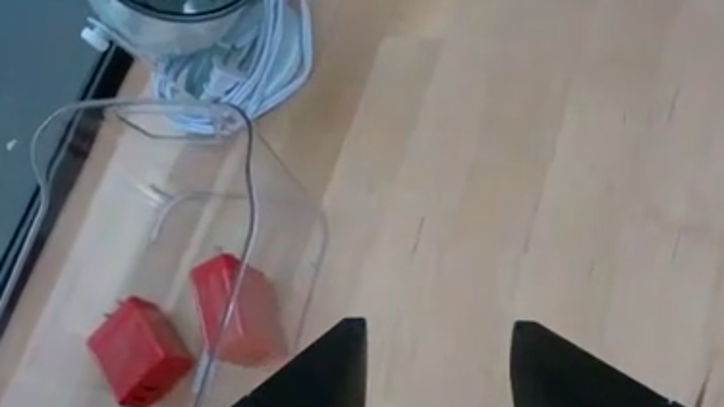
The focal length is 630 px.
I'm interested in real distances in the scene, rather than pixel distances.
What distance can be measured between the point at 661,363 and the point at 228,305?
0.229m

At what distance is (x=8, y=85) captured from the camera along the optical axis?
223.2 centimetres

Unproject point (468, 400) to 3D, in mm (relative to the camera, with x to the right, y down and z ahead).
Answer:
(56, 105, 326)

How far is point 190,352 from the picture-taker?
1.344 feet

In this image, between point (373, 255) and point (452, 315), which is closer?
point (452, 315)

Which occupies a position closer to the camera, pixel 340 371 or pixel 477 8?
pixel 340 371

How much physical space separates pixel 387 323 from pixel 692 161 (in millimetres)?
190

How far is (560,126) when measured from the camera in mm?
370

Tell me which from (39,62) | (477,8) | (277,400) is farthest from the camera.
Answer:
(39,62)

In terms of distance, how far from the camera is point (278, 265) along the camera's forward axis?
410 millimetres

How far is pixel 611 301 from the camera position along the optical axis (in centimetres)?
31.8

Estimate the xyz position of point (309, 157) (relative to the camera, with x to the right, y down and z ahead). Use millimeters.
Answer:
(-36, -31, 437)

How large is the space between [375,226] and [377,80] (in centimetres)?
11.2

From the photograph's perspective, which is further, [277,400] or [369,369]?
[369,369]

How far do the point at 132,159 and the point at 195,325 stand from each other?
165mm

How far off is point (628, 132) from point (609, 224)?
0.058 meters

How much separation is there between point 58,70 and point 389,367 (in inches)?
84.59

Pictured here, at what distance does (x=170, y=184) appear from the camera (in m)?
0.480

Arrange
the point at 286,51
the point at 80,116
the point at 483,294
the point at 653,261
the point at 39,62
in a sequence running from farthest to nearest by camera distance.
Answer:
the point at 39,62 > the point at 80,116 > the point at 286,51 > the point at 483,294 > the point at 653,261

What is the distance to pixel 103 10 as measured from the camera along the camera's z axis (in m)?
0.365

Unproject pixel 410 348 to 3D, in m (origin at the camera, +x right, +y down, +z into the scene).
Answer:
(0.027, 0.082, 0.350)

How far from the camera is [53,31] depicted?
7.408ft

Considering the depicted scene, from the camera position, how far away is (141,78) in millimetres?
545
